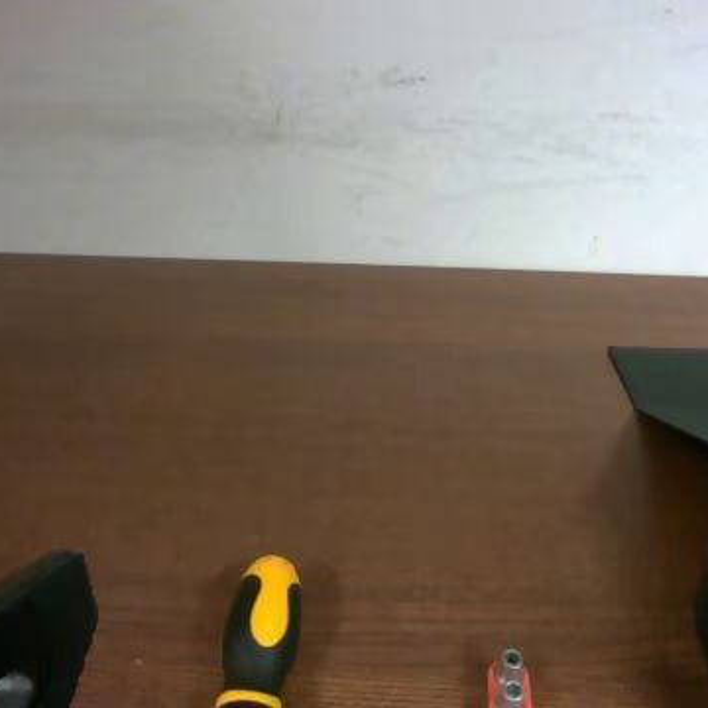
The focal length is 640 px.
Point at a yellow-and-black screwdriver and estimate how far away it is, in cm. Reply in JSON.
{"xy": [264, 620], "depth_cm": 24.8}
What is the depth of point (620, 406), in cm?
43.0
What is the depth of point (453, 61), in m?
0.54
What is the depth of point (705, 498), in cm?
35.5
